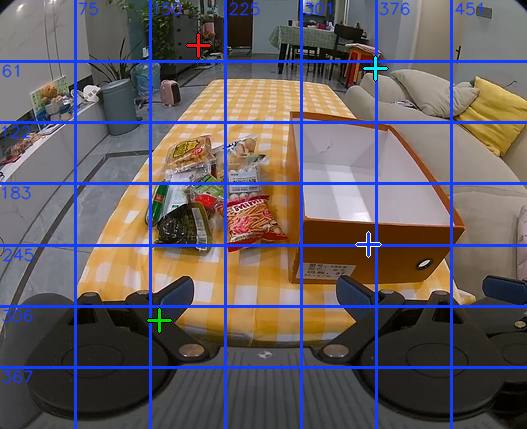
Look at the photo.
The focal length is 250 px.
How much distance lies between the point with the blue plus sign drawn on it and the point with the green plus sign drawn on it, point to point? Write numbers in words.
twenty-three centimetres
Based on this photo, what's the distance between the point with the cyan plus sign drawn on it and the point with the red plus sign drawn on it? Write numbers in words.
two hundred ninety-five centimetres
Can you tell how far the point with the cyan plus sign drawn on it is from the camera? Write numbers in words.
two hundred forty-one centimetres
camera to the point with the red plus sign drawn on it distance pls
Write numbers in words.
three hundred thirty-nine centimetres
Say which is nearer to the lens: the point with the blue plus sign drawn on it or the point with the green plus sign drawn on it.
the point with the green plus sign drawn on it
